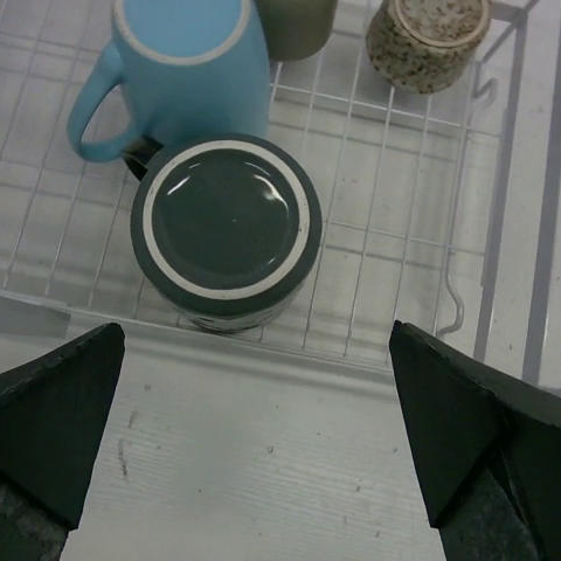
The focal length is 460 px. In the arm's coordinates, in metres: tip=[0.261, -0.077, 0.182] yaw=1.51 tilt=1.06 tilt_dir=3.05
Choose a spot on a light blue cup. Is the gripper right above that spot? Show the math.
Light blue cup: pixel (181, 64)
Where the gripper would land: (247, 372)
Gap right in the picture ~ -0.029 m
Gap up in the picture ~ 0.121 m
Picture right, in the arm's axes = (cos(yaw), sin(yaw)) = (cos(1.51), sin(1.51)) = (0.061, 0.998)
Picture up, in the arm's axes = (-sin(yaw), cos(yaw)) = (-0.998, 0.061)
Move = gap right * picture right + gap up * picture up = -0.029 * (0.061, 0.998) + 0.121 * (-0.998, 0.061) = (-0.123, -0.022) m
New position = tip + move = (0.261, -0.077) + (-0.123, -0.022) = (0.138, -0.099) m
Length of the move = sqrt((-0.123)**2 + (-0.022)**2) = 0.125 m
Lined up (within 0.02 m)? 0.125 >= 0.02, so no
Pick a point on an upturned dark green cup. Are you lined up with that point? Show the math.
Upturned dark green cup: pixel (226, 228)
Where the gripper would land: (247, 372)
Gap right in the picture ~ -0.011 m
Gap up in the picture ~ 0.057 m
Picture right, in the arm's axes = (cos(yaw), sin(yaw)) = (cos(1.51), sin(1.51)) = (0.061, 0.998)
Picture up, in the arm's axes = (-sin(yaw), cos(yaw)) = (-0.998, 0.061)
Move = gap right * picture right + gap up * picture up = -0.011 * (0.061, 0.998) + 0.057 * (-0.998, 0.061) = (-0.058, -0.008) m
New position = tip + move = (0.261, -0.077) + (-0.058, -0.008) = (0.203, -0.085) m
Length of the move = sqrt((-0.058)**2 + (-0.008)**2) = 0.059 m
Lined up (within 0.02 m)? 0.059 >= 0.02, so no
